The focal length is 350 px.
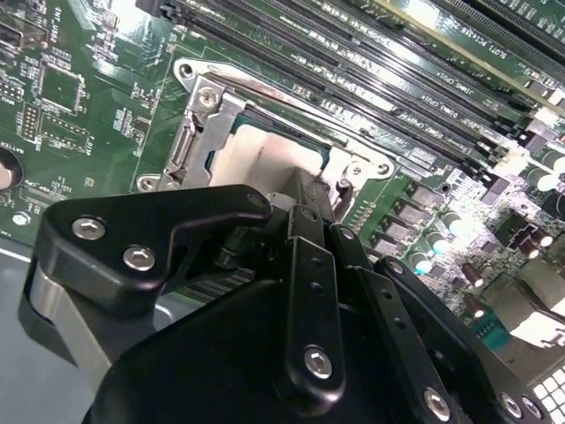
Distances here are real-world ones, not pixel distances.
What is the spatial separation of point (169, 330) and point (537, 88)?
0.532 feet

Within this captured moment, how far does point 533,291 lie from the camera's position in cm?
17.4

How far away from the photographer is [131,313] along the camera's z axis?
71mm

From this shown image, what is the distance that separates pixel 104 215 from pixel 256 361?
4.5cm

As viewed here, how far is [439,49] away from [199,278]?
0.124 metres

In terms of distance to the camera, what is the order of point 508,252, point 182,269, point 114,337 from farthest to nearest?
1. point 508,252
2. point 182,269
3. point 114,337

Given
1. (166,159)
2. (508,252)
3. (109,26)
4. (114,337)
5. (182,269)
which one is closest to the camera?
(114,337)

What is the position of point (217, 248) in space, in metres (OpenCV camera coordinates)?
(-0.020, 0.012, 0.108)

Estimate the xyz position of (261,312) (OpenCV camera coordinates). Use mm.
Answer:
(-4, 24, 80)

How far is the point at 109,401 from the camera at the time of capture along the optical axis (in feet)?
0.169

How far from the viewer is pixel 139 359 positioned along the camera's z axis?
2.28 inches

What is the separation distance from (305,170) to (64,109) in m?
0.109

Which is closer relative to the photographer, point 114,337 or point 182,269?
point 114,337

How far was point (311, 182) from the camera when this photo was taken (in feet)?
0.519

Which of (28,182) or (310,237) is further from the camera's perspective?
(28,182)

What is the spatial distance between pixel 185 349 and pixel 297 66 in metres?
0.114

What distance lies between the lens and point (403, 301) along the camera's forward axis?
112mm

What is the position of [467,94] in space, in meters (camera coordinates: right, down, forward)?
(0.077, -0.048, 0.143)

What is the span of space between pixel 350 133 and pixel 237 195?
66mm

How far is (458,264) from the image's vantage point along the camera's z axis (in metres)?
0.186

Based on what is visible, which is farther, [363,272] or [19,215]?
[19,215]

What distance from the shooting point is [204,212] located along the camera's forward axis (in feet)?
0.316

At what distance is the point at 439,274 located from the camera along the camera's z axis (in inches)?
7.42
